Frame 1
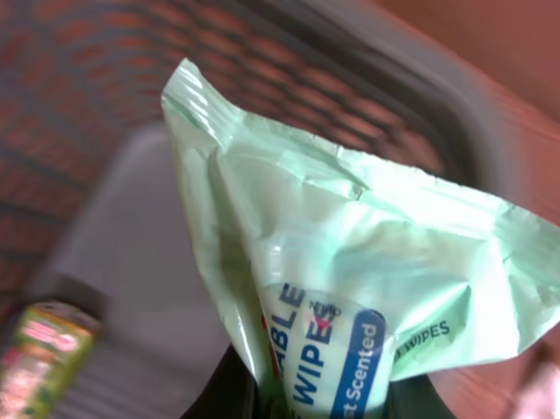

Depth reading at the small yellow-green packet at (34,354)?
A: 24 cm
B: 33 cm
B: 33 cm

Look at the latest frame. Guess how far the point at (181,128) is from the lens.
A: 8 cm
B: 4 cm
A: 8 cm

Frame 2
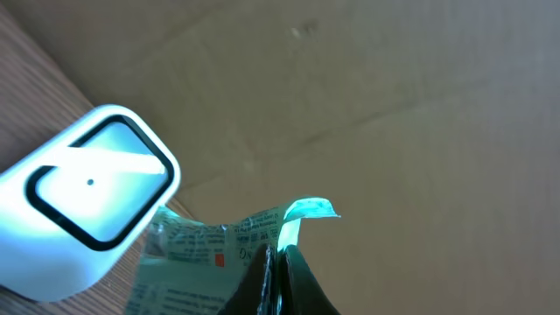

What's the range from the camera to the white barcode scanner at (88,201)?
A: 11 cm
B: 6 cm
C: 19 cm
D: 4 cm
C: 19 cm

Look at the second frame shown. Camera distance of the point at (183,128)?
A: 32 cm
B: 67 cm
A: 32 cm

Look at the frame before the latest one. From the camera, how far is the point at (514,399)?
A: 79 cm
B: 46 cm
B: 46 cm

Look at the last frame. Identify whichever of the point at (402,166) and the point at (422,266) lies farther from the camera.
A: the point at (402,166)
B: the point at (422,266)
B: the point at (422,266)

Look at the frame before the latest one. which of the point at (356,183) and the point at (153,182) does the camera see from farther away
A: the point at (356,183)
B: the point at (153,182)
B: the point at (153,182)

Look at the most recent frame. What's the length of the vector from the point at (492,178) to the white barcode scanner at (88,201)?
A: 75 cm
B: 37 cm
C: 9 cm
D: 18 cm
B: 37 cm

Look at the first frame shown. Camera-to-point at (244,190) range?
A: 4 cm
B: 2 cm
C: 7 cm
C: 7 cm

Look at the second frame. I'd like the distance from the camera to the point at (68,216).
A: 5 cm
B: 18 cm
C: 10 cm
B: 18 cm

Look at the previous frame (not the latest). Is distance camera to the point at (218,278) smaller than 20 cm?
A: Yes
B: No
A: Yes

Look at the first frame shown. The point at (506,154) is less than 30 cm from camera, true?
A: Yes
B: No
A: Yes

